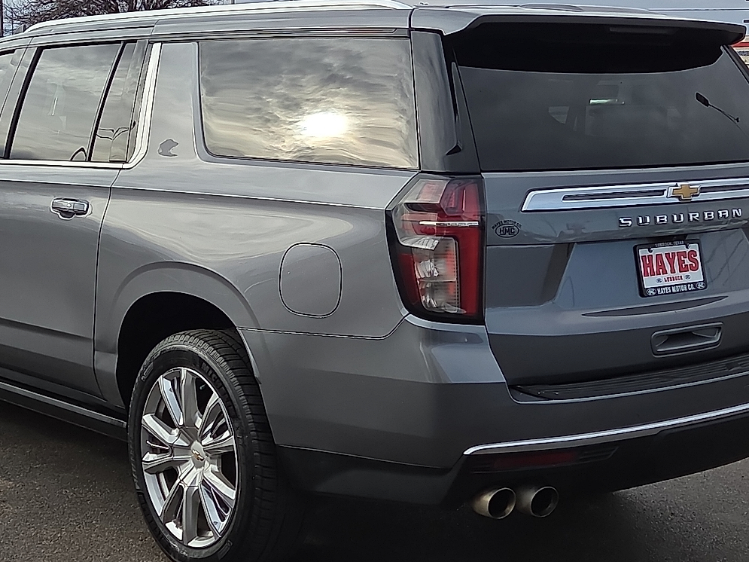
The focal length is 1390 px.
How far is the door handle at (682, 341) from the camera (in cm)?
424.3
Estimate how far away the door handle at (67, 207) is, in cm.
515.8
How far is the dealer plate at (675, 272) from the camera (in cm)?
421.4
